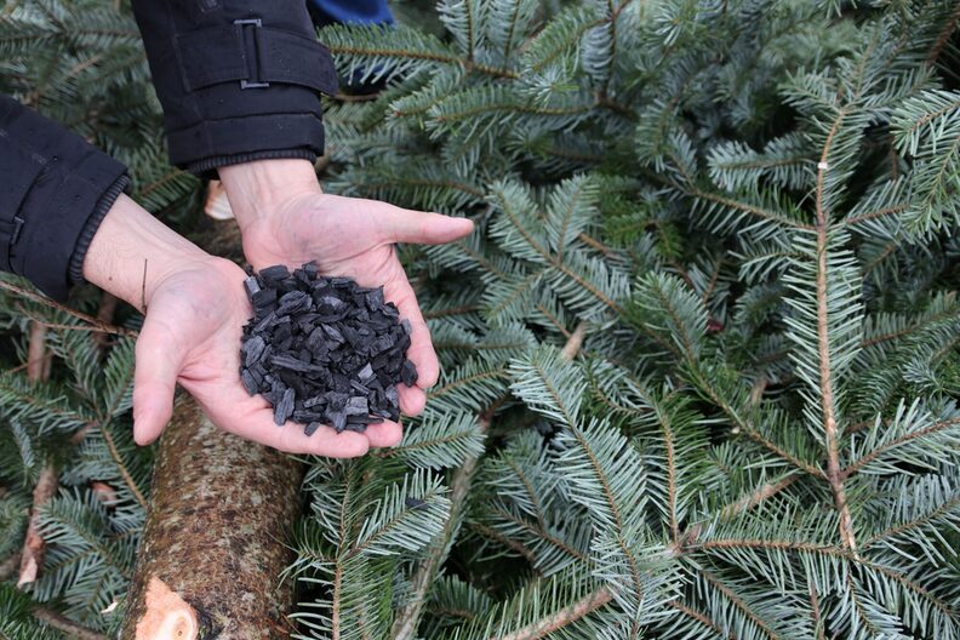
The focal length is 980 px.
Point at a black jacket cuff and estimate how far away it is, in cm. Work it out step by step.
Location: (93, 227)
Edge pixels: (70, 283), (124, 175)
Size in pixels = √((124 - 70)² + (283 - 175)²) = 121 px
Physical size ≈ 8.7 cm
Depth = focal length · physical size / size in pixels = 980 · 8.7 / 121 = 70.5 cm
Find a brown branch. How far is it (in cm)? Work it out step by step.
Location: (823, 359)
Edge pixels: (838, 115), (849, 548)
Size in pixels = √((849 - 838)² + (548 - 115)²) = 433 px
Physical size ≈ 28.7 cm
Depth = focal length · physical size / size in pixels = 980 · 28.7 / 433 = 65.0 cm
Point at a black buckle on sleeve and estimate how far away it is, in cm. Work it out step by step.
Location: (251, 51)
Edge pixels: (249, 18), (255, 87)
Size in pixels = √((255 - 249)² + (87 - 18)²) = 69 px
Physical size ≈ 5.3 cm
Depth = focal length · physical size / size in pixels = 980 · 5.3 / 69 = 75.3 cm
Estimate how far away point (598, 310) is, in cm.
79.2
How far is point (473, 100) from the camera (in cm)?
79.1
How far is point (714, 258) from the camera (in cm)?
81.8
